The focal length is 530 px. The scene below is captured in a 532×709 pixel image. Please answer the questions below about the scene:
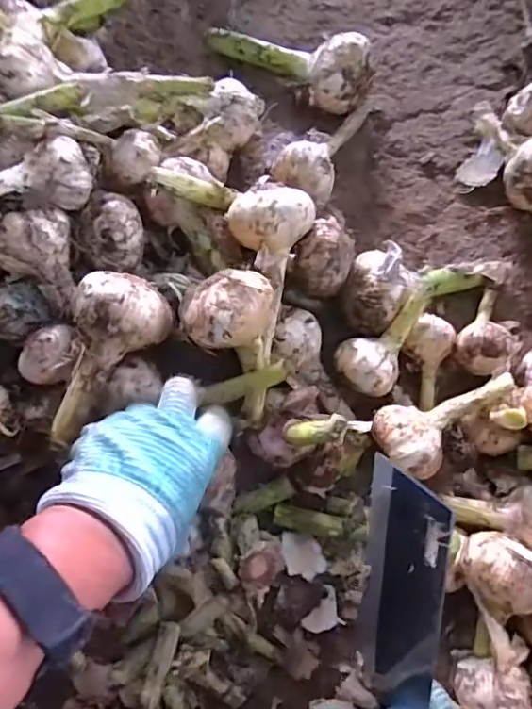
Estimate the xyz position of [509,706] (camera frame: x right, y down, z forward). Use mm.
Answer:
(143, 206, 308)

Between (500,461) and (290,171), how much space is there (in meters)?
0.278

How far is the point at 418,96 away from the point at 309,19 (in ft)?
0.445

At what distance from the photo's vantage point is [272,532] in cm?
39.0

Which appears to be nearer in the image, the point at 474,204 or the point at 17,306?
the point at 17,306

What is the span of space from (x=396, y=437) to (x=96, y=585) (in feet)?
0.687

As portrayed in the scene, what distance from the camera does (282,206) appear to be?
14.04 inches

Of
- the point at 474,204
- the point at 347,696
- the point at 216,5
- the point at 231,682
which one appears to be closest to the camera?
the point at 347,696

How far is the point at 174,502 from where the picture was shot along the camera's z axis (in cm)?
28.5

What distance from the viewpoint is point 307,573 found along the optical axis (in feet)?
1.234

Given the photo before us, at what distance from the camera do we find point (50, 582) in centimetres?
22.6

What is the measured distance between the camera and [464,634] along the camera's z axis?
36.7 cm

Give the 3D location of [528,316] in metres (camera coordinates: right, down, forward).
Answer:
(0.220, -0.032, 0.440)

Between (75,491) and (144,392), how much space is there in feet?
0.324

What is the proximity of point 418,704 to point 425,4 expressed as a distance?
1.944 feet

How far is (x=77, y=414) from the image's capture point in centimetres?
34.6

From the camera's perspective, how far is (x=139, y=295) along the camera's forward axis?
334mm

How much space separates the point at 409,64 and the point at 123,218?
0.330m

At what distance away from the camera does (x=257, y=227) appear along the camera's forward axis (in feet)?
1.173

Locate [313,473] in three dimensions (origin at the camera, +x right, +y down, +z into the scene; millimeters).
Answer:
(37, 92, 404)

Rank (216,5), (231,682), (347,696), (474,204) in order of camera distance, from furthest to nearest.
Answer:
(216,5) > (474,204) > (231,682) > (347,696)

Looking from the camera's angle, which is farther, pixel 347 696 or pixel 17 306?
pixel 17 306

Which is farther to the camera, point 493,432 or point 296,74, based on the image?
point 296,74
